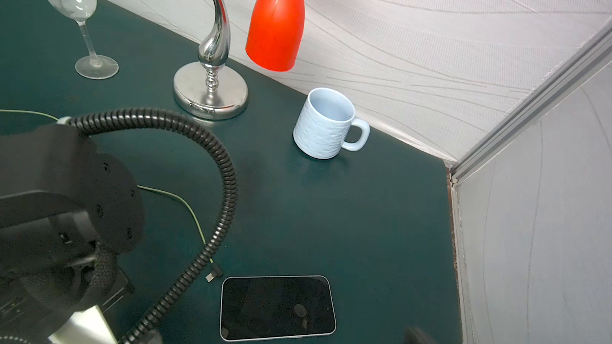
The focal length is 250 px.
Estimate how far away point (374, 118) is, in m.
0.60
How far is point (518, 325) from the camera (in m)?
0.36
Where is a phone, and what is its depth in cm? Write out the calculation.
Pixel: (276, 307)
Edge pixels: (220, 309), (333, 307)
Size in the image = √((333 - 220)² + (309 - 307)²) = 113 px
Real size ≈ 15.4 cm
Depth = focal length · real size / size in the image = 250 · 15.4 / 113 = 34.1 cm
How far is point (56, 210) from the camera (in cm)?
12.5
